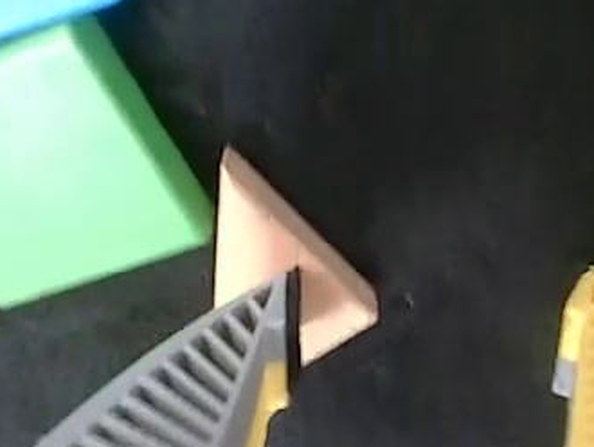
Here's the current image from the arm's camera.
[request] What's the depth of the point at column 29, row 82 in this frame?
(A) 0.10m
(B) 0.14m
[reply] (A) 0.10m
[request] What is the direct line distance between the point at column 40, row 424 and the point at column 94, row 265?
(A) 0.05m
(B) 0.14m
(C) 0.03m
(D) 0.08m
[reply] (A) 0.05m
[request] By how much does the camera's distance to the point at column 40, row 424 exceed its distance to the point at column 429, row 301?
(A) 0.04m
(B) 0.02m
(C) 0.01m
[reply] (B) 0.02m
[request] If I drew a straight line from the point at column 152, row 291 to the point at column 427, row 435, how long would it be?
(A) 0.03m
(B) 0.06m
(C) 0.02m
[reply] (B) 0.06m
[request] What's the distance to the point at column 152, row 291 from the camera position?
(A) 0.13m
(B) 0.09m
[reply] (A) 0.13m
